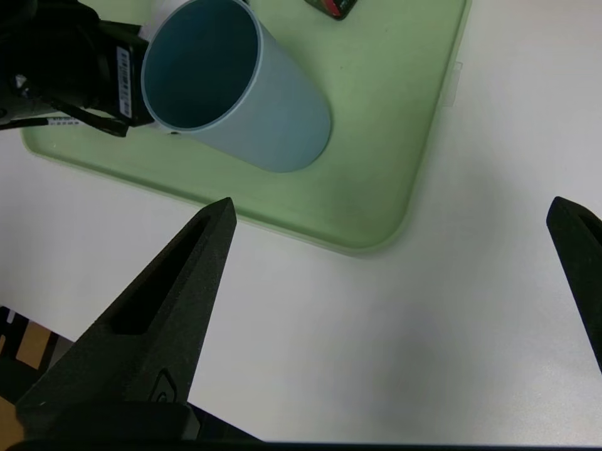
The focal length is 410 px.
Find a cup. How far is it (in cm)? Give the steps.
Pixel: (202, 41)
Opposite edges: (185, 134), (284, 51)
Size in pixels = sqrt((284 - 185)**2 + (134 - 51)**2) = 129 px
Physical size ~ 6.5 cm
Depth = focal length * physical size / size in pixels = 410 * 6.5 / 129 = 20.7 cm
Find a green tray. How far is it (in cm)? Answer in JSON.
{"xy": [375, 58], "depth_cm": 28.5}
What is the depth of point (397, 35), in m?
0.281
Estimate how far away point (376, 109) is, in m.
0.280
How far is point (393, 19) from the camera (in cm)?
28.4
